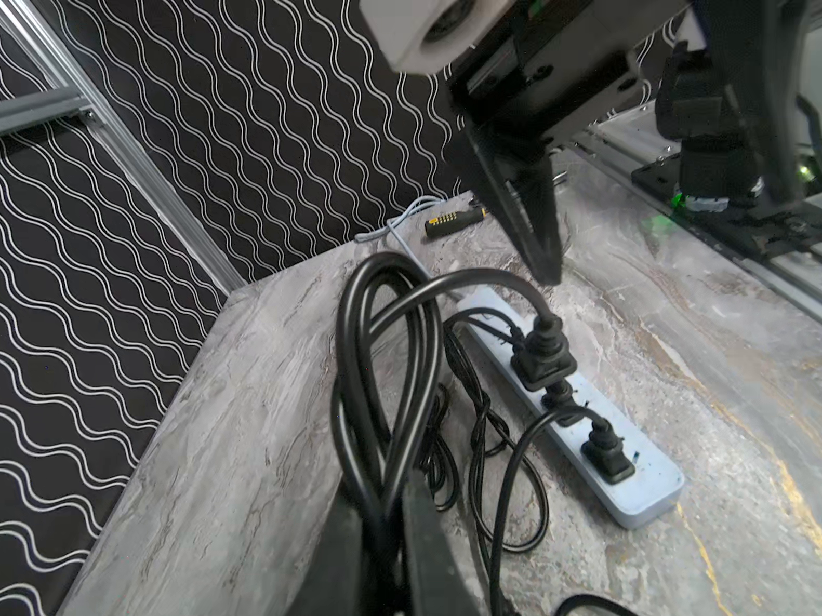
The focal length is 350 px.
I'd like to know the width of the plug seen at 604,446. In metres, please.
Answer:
0.025 m
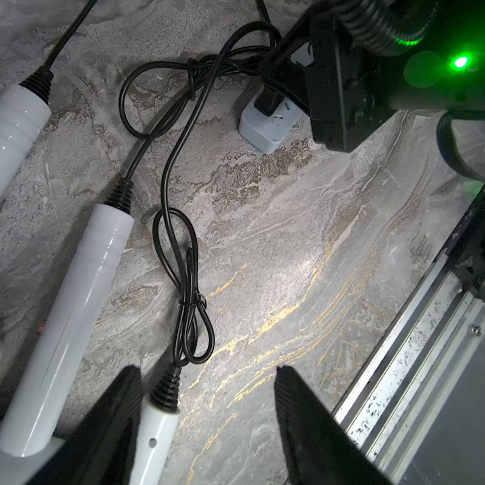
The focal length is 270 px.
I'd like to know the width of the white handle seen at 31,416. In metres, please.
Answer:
0.032 m
